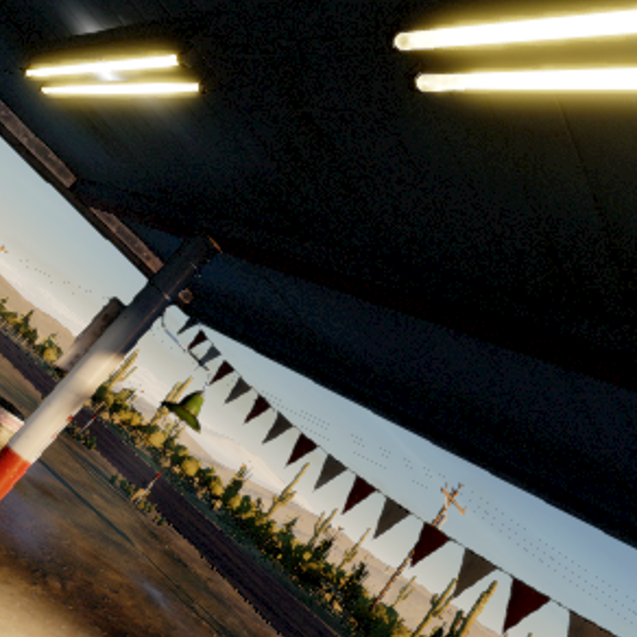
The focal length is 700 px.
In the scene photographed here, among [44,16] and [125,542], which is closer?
[44,16]

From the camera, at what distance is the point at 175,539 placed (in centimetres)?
1849

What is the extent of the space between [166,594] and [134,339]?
7694mm

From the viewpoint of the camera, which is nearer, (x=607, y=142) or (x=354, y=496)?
(x=607, y=142)

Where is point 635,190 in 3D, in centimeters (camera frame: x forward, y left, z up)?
(264, -117, 46)

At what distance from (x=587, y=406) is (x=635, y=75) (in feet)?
9.45

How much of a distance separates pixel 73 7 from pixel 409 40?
3.23 m

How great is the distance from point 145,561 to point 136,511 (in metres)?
5.13

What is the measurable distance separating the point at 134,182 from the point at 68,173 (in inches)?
85.6

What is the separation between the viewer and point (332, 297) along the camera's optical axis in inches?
244

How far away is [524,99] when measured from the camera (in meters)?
2.66

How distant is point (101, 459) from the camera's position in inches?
948

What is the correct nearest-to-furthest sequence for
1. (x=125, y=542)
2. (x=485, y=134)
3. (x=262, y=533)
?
(x=485, y=134) < (x=125, y=542) < (x=262, y=533)

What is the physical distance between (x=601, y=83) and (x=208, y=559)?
18.9 m

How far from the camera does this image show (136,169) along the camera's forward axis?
7.07 meters

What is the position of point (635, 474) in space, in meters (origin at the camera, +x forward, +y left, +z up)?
(4.80, -2.22, -1.11)

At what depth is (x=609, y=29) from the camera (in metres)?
1.91

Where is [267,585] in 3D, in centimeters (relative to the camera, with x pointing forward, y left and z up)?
(2363, 179, -942)

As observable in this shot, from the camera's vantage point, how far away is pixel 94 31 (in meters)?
4.92

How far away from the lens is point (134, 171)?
719 cm

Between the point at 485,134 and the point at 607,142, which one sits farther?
the point at 485,134

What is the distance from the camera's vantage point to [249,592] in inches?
740

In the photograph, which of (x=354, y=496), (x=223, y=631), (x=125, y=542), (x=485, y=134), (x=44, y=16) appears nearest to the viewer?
(x=485, y=134)
